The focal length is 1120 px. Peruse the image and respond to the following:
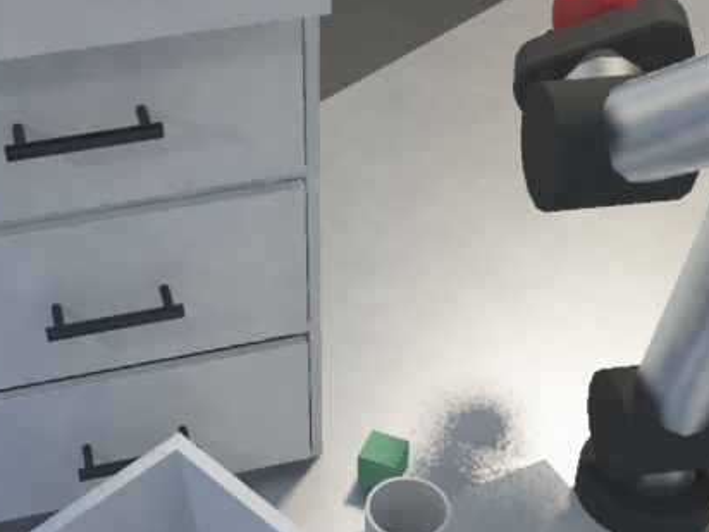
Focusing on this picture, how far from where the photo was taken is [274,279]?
2.885ft

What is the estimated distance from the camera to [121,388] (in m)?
0.90

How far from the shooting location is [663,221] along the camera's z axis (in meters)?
1.34

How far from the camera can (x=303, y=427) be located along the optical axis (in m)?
0.99

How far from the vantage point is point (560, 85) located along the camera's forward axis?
31.73 inches

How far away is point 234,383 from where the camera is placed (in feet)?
3.06

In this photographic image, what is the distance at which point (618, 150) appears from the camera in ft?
2.56

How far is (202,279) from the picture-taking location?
33.78 inches

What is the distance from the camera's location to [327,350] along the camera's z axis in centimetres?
115.2
